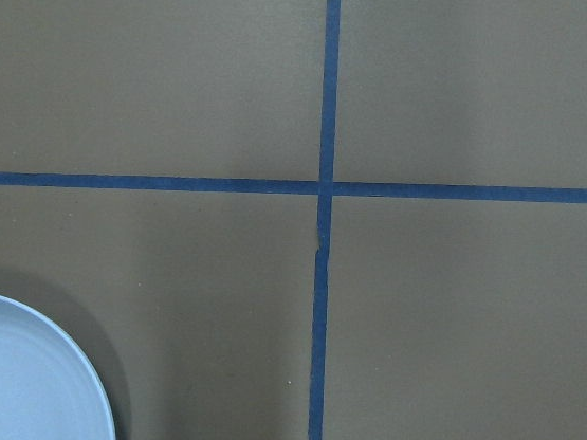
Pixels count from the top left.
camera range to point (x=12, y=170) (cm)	38
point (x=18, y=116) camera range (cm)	38
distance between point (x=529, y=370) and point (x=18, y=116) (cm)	43
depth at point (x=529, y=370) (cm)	34
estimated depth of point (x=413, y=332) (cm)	35
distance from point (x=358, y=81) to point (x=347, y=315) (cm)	17
